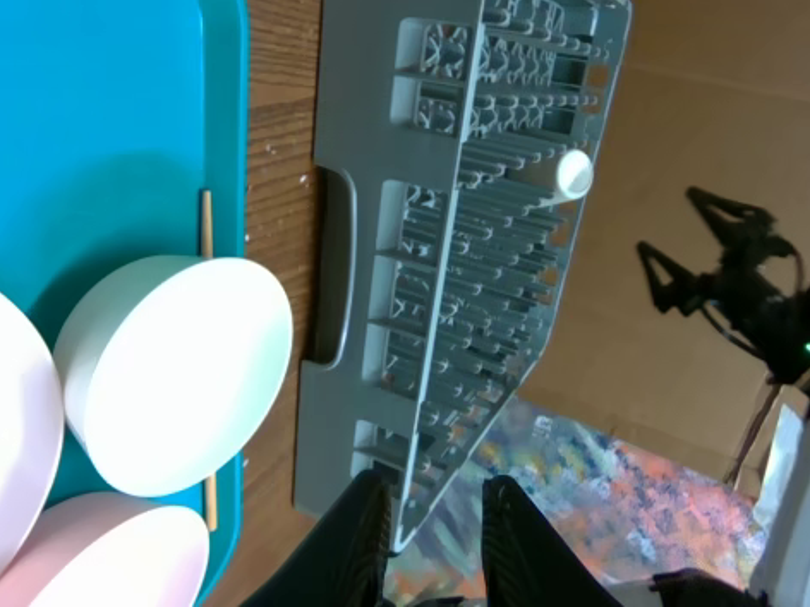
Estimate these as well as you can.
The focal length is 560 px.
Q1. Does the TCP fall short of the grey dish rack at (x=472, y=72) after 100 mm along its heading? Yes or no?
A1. Yes

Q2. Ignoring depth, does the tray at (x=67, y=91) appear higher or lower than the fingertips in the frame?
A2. Higher

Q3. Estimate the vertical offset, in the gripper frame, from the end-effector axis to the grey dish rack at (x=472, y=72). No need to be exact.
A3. 5 cm up

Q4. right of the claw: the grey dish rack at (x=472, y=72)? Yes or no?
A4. Yes

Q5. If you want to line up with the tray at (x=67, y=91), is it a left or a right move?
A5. Left

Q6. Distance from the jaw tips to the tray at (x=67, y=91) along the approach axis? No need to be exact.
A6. ~16 cm

